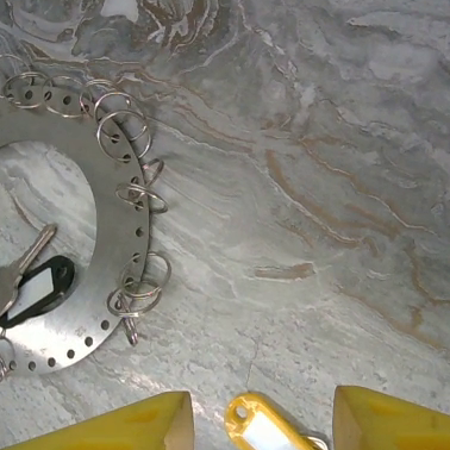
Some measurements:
If the camera were pointing due south, would the yellow tag at (x=272, y=449) be east or west of the black tag at (x=31, y=288)? West.
If the camera photo were rotated 180 degrees, which side of the yellow tag at (x=272, y=449) would the black tag at (x=31, y=288) appear on: left or right? Right.
